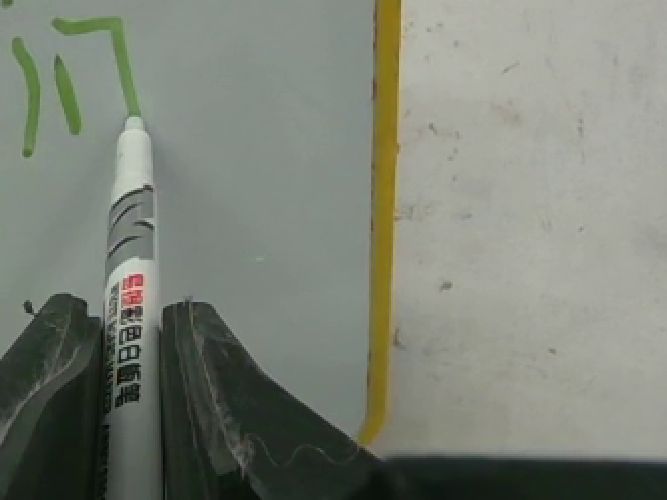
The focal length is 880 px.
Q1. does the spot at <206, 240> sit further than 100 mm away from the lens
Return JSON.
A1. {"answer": true}

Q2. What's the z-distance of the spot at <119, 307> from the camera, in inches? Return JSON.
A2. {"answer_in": 5.3}

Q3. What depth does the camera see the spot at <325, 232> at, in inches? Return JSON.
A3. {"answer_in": 9.1}

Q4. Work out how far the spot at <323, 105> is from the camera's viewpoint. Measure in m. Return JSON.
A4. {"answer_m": 0.211}

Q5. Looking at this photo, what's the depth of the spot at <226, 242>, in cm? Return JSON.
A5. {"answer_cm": 22.7}

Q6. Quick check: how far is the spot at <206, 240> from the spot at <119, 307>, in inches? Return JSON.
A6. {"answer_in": 3.6}

